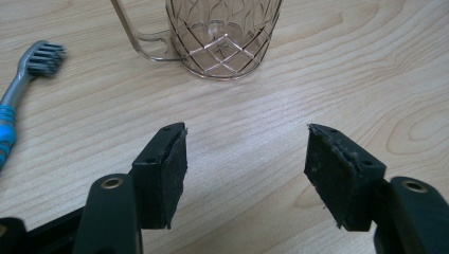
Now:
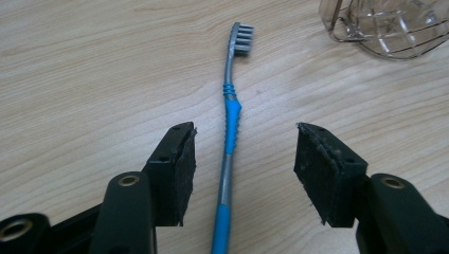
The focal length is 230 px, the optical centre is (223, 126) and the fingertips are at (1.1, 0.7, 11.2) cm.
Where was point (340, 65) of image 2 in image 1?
[161, 85]
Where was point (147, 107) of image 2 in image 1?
out of view
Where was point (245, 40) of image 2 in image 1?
[43, 58]
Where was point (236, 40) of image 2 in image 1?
[31, 58]
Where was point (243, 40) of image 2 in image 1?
[40, 58]
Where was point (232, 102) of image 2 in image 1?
[1, 128]
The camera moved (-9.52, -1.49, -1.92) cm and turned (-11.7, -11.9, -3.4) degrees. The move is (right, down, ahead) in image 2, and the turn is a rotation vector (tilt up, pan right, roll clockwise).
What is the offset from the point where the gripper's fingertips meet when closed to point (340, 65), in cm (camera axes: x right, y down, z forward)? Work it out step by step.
In image 1: (161, 85)
Lens distortion: small
Corrected for the turn = (161, 85) rotated by (11.7, 11.9, 3.4) degrees = (212, 34)
Shift in x = 212 - 340 = -128 px
Pixels from centre = 212 - 223 = -11 px
Depth = (focal length * move right - pixels from centre * move ahead) / shift = (230 * (-9.52) - (-11) * (-1.92)) / (-128) = (-2189.6 - 21.12) / (-128) = -2210.72 / (-128) = 17.3 cm
Right of the camera = (x - centre x) * depth / focal length = (340 - 223) * 17.3 / 230 = 8.8 cm
Down from the camera = (y - centre y) * depth / focal length = (65 - 126) * 17.3 / 230 = -4.6 cm
Offset = (right, down, depth) - fingertips = (8.8, -4.6, 17.3) - (1.1, 0.7, 11.2) = (7.7, -5.3, 6.1) cm
Between the fingers? no
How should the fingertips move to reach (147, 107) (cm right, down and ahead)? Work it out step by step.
In image 1: out of view, so can't triangulate
Depth by eye ~ 16.9 cm
Right of the camera = (x - centre x) * depth / focal length = (147 - 223) * 16.9 / 230 = -5.6 cm
Down from the camera = (y - centre y) * depth / focal length = (107 - 126) * 16.9 / 230 = -1.4 cm
Offset = (right, down, depth) - fingertips = (-5.6, -1.4, 16.9) - (1.1, 0.7, 11.2) = (-6.7, -2.1, 5.7) cm
Between the fingers? no
